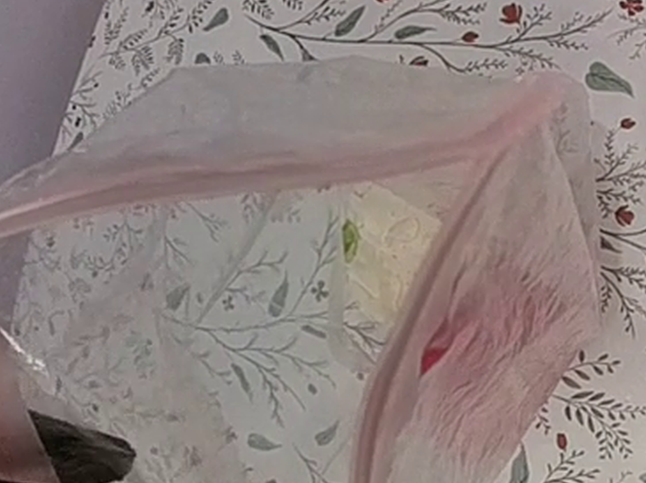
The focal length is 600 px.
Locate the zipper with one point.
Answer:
[227,161]

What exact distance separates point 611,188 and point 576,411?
130 millimetres

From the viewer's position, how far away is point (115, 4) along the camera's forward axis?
2.076 ft

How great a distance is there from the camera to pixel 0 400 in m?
0.146

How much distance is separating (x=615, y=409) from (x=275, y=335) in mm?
241

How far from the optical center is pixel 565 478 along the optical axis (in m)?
0.310

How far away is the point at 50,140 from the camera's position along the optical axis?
2.303 feet

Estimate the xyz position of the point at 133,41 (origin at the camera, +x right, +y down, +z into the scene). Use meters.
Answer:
(-0.202, -0.212, 0.598)

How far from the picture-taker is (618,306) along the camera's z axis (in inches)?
12.15

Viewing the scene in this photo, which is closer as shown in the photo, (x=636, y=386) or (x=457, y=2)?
(x=636, y=386)

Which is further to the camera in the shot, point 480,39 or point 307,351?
point 307,351

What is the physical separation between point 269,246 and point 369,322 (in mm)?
103

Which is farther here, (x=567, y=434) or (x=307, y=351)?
(x=307, y=351)

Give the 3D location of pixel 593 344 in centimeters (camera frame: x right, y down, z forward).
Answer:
(15.2, 5.8, 31.3)

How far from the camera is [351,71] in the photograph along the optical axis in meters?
0.411

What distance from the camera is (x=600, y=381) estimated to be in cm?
30.8

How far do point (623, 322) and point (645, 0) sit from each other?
0.198m

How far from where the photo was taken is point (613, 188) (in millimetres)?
319
